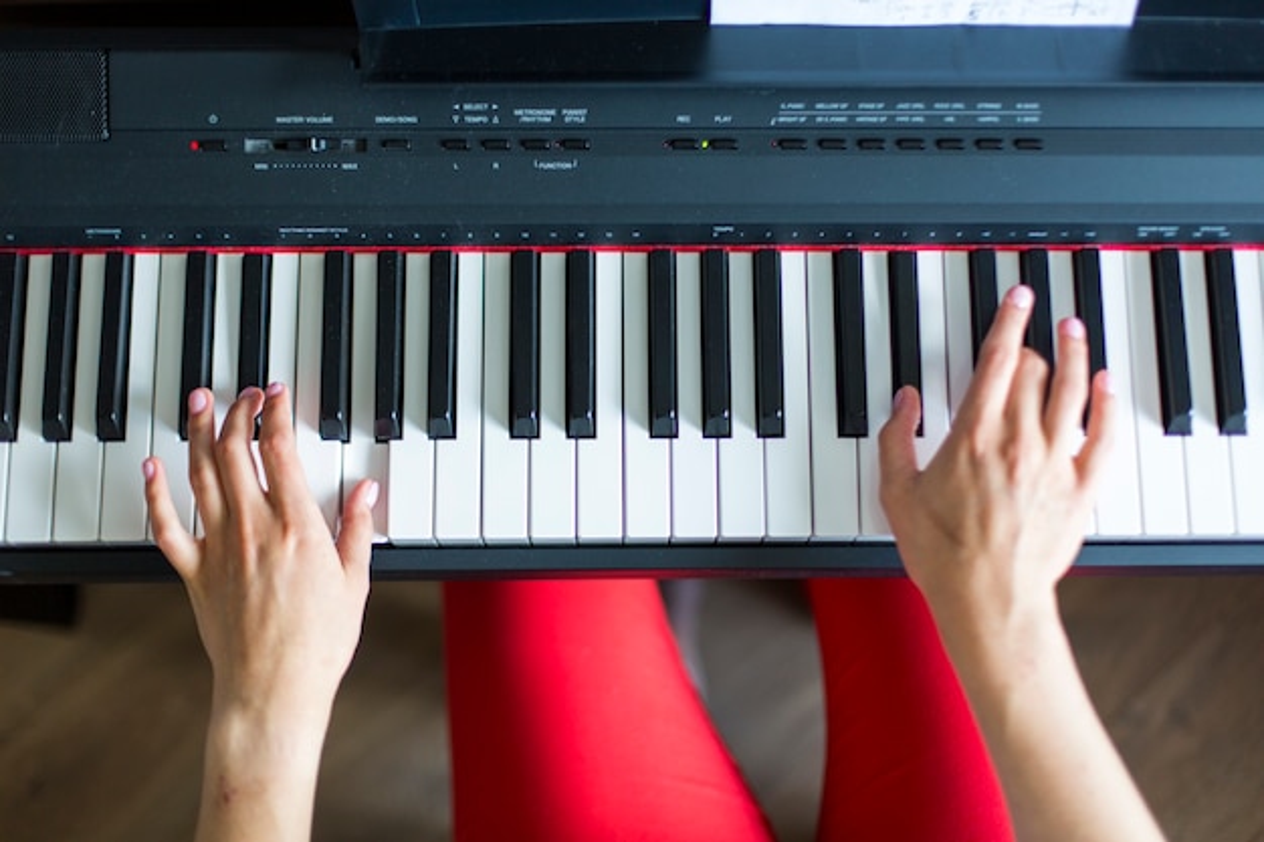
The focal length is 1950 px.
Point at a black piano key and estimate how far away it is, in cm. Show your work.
Position in the image: (523, 344)
Edge pixels: (523, 251), (523, 437)
Size in the image = 437 - 251 = 186 px
Real size ≈ 9.4 cm
Distance = focal length · real size / size in the image = 1950 · 9.4 / 186 = 98.5 cm
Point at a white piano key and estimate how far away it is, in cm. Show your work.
Position in the image: (467, 418)
Edge pixels: (457, 542), (473, 253)
Size in the image = √((473 - 457)² + (542 - 253)²) = 289 px
Real size ≈ 14.6 cm
Distance = focal length · real size / size in the image = 1950 · 14.6 / 289 = 98.5 cm
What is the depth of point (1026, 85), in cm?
97.7
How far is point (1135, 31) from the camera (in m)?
0.979
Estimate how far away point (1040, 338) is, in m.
0.993
